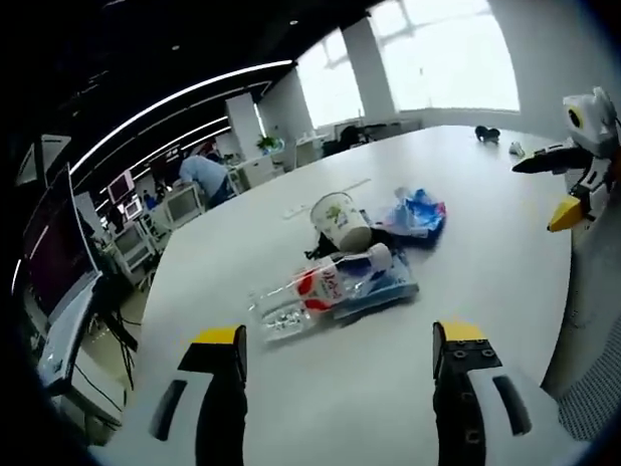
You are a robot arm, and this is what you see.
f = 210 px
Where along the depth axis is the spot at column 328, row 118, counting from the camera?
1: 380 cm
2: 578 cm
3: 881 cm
1
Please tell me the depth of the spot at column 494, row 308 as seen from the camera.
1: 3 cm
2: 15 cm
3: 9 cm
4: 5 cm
2
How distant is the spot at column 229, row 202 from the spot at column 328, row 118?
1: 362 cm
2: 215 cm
1
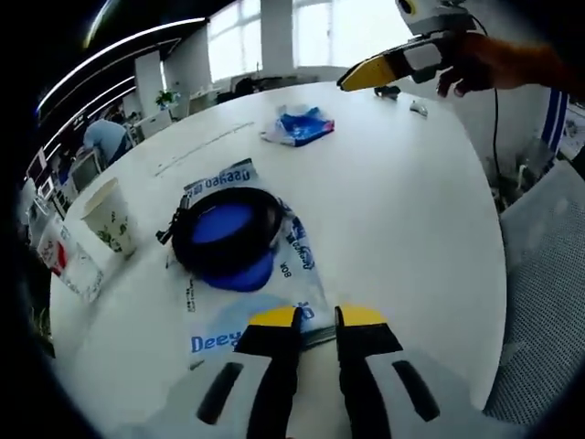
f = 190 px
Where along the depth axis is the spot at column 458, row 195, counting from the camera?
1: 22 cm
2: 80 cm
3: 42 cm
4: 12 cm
1
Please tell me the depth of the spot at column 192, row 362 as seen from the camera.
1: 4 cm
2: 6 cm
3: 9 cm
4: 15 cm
3
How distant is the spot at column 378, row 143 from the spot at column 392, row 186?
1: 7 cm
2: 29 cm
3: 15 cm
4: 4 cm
3
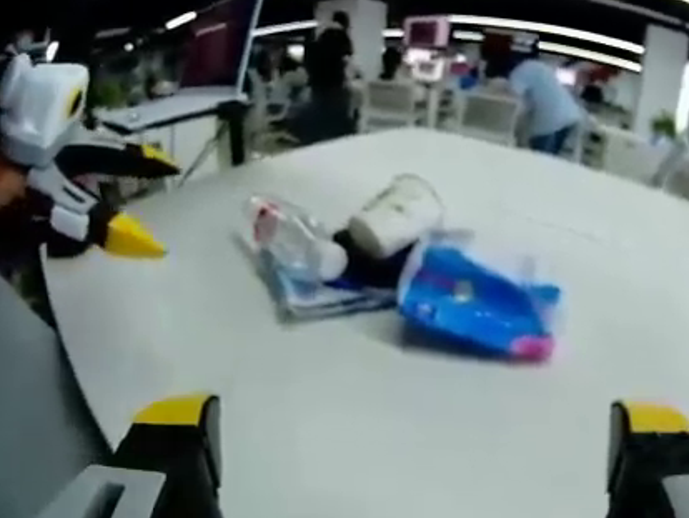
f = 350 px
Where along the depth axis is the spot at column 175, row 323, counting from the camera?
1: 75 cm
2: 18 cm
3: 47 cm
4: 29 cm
4
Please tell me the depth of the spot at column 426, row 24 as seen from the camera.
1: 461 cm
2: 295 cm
2
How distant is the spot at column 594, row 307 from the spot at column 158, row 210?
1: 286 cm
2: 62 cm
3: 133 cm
2
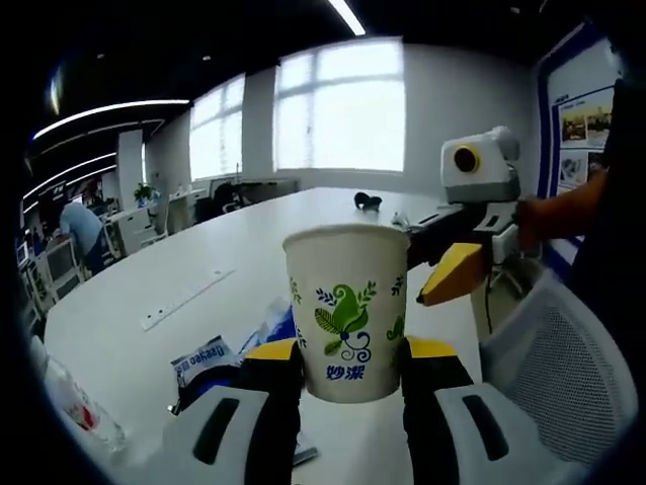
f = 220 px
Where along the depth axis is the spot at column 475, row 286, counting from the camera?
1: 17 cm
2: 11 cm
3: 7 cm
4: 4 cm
2
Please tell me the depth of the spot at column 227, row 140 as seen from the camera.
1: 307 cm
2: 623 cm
1
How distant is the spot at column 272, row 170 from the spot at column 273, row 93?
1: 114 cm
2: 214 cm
1
